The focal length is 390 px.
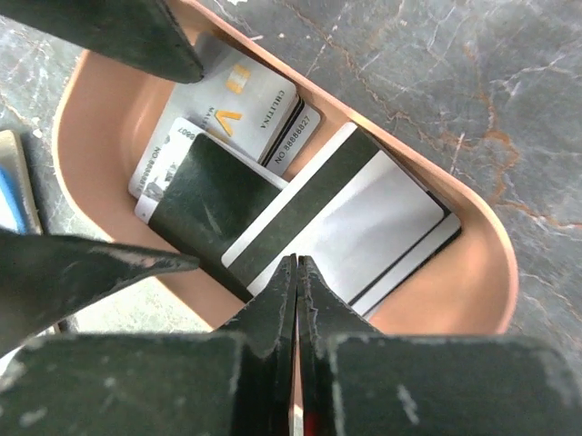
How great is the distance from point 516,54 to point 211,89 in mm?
126

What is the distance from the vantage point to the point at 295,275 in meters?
0.119

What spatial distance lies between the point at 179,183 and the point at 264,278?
59mm

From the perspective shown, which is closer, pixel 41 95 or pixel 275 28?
pixel 275 28

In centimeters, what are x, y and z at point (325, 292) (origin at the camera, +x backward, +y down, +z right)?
(-10.3, 2.0, 0.9)

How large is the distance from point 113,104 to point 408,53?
0.442 feet

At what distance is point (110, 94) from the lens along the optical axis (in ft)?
0.591

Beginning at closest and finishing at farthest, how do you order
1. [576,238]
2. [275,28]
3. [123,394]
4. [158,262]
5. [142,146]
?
[123,394] → [158,262] → [576,238] → [275,28] → [142,146]

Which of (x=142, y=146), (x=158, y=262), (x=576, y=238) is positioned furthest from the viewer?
(x=142, y=146)

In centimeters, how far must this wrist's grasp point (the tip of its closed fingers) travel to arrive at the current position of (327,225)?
2.7

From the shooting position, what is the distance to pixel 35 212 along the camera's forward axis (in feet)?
0.775

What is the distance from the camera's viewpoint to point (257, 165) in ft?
0.567

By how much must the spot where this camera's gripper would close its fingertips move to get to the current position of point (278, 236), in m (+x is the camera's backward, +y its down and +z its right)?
(-0.024, -0.009, -0.008)

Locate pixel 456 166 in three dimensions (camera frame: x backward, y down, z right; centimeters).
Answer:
(-15.9, -2.1, 6.8)

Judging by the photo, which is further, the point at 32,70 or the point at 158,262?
the point at 32,70

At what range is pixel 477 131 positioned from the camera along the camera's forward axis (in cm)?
15.5

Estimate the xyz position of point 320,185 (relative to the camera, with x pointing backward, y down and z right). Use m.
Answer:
(-0.166, -0.014, 0.013)

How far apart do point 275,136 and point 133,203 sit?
82mm

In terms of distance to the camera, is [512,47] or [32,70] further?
[32,70]

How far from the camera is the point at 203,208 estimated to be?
182mm

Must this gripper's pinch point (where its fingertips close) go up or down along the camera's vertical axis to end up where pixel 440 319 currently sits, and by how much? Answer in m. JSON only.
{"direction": "down", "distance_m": 0.025}

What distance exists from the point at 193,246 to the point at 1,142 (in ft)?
0.478

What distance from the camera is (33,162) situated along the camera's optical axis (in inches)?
9.39

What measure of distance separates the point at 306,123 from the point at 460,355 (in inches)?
5.85

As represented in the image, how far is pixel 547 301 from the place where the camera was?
0.152 m

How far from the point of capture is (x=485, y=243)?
0.142 m

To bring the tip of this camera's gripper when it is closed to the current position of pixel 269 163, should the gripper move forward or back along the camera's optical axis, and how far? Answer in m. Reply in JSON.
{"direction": "forward", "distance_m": 0.027}
